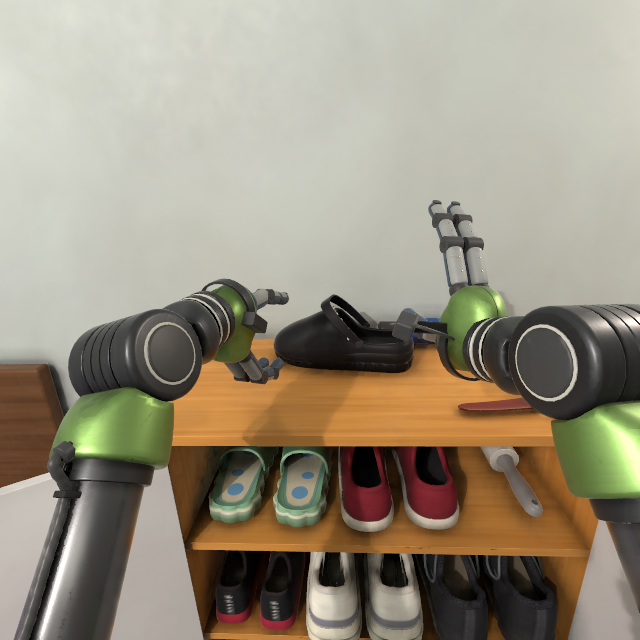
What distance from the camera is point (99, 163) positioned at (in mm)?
721

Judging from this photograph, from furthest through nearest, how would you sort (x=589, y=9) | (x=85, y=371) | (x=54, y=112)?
(x=54, y=112) > (x=589, y=9) > (x=85, y=371)

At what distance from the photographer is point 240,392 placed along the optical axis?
1.911 ft

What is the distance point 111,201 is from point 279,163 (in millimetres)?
346

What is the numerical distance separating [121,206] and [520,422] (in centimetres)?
79.2

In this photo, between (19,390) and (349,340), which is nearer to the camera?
(349,340)

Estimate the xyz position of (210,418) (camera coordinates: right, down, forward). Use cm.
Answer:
(-15.2, 13.7, 51.7)

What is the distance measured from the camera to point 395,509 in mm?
619

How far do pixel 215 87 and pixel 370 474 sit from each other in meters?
0.749

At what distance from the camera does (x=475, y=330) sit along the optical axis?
32.7 cm

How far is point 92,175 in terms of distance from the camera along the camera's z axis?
0.728 metres

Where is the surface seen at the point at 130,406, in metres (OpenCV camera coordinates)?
(-0.128, 0.058, 0.251)

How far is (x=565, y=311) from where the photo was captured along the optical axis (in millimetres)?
224

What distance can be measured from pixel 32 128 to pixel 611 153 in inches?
42.12

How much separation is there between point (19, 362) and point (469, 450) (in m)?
1.025

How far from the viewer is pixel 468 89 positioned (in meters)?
0.649

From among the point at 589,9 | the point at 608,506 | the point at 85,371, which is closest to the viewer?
the point at 608,506

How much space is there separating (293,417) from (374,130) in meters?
0.523

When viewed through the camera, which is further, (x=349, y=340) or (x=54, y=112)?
(x=54, y=112)

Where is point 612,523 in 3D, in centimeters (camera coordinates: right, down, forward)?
(16.4, 11.4, 21.0)

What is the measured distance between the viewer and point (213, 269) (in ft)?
2.547

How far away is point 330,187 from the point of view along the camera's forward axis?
712 millimetres
